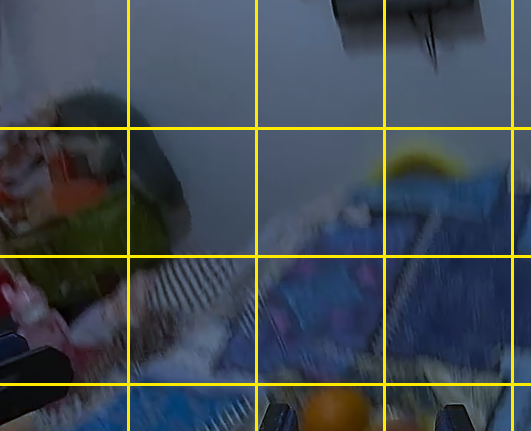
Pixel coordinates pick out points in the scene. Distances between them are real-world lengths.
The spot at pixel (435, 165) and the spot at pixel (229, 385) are 109 cm apart.
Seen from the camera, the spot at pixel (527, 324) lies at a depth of 45 cm.
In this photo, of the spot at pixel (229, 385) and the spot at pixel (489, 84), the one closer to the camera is the spot at pixel (229, 385).
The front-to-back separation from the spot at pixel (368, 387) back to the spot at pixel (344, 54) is 97 cm.
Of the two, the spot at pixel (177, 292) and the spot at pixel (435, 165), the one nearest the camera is the spot at pixel (177, 292).
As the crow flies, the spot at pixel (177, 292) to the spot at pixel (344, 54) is 85 cm.
